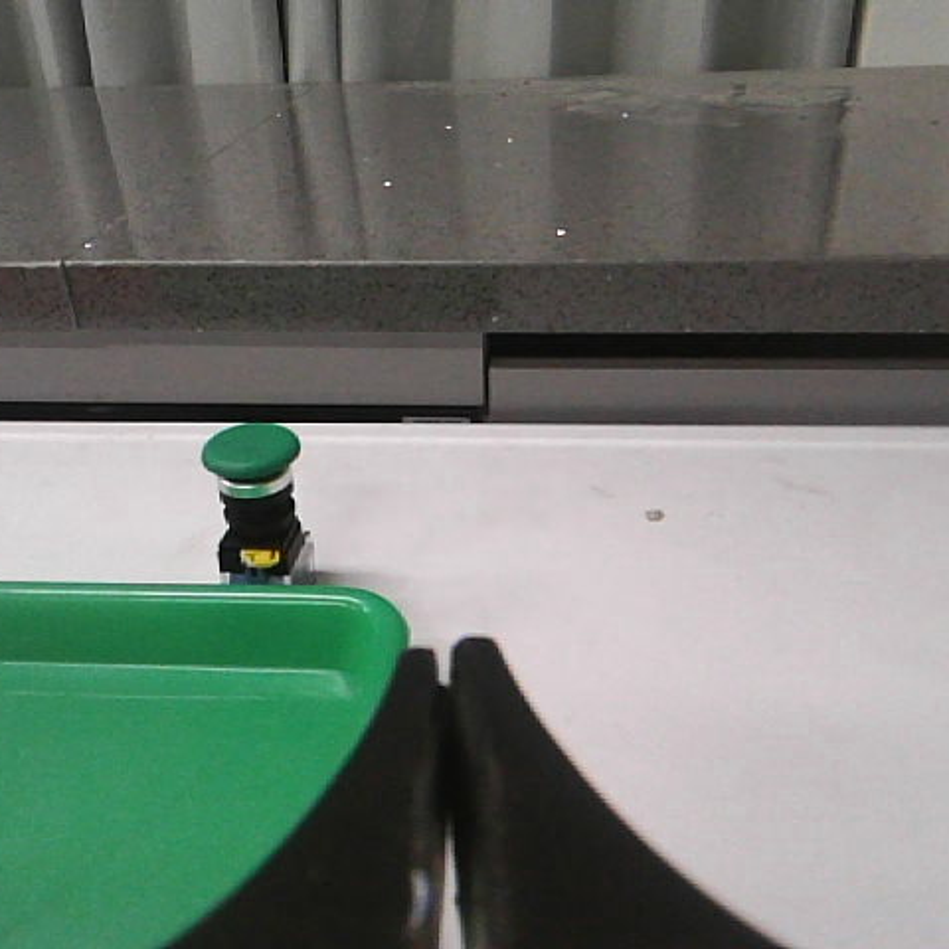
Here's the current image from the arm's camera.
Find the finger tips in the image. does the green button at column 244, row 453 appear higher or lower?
The green button at column 244, row 453 is higher in the image.
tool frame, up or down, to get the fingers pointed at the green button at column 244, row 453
It's down in the gripper's frame.
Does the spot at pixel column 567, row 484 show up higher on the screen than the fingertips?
Yes.
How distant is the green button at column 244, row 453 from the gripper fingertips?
Something like 272 millimeters.
